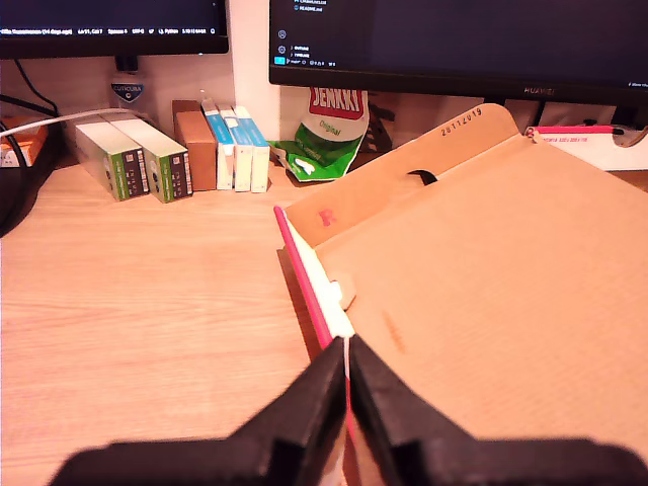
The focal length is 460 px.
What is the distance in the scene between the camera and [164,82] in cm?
55.3

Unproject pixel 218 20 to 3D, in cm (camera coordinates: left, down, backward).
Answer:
(12.5, -24.7, -49.0)

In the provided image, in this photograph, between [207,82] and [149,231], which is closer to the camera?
[149,231]

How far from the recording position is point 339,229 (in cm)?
39.5

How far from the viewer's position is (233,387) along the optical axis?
274mm

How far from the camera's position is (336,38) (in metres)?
0.447

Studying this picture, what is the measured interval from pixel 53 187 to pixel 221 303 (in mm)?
236

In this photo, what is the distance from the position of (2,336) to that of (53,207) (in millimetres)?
166

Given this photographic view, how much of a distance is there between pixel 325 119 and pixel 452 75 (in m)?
0.153

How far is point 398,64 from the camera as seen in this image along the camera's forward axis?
1.519 feet

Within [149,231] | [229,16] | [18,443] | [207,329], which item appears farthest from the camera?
[229,16]

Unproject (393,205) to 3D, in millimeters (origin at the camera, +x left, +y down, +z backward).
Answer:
(-50, -41, -399)

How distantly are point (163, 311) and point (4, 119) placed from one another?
335mm

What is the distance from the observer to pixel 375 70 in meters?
0.464

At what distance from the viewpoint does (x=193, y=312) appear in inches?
12.77

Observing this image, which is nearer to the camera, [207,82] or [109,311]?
[109,311]

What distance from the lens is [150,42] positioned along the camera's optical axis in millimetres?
463

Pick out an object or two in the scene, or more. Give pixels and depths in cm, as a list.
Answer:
- wooden worktop (143, 294): 33.3 cm
